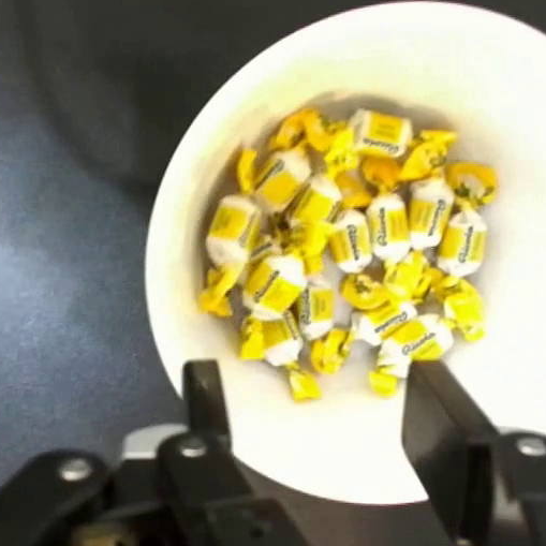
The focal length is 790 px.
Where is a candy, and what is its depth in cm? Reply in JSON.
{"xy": [433, 196], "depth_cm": 29.5}
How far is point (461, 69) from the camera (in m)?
0.255
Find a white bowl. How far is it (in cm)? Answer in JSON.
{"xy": [471, 73], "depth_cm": 25.6}
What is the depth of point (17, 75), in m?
0.294
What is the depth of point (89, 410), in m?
0.336
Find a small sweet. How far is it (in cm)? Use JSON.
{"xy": [467, 229], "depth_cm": 29.8}
